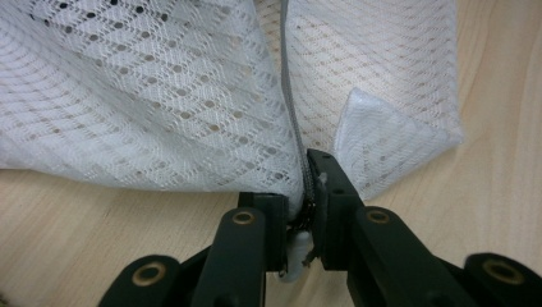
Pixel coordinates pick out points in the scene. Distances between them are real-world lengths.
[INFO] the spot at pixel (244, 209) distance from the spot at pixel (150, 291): 3cm
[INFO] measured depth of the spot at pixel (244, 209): 7cm
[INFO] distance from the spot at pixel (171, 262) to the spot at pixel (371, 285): 4cm
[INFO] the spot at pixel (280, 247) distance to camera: 8cm
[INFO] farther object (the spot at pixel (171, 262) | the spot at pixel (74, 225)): The spot at pixel (74, 225)
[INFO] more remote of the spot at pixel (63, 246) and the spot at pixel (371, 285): The spot at pixel (63, 246)
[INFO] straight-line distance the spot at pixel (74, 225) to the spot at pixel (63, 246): 1cm
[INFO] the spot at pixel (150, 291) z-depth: 5cm
